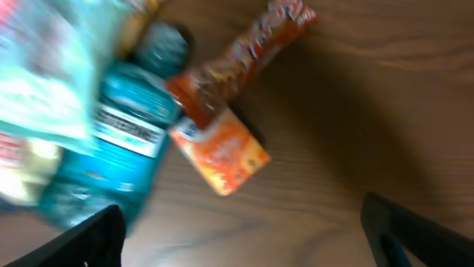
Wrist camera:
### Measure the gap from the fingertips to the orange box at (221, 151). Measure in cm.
11

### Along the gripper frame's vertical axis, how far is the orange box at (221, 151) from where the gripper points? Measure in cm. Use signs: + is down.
3

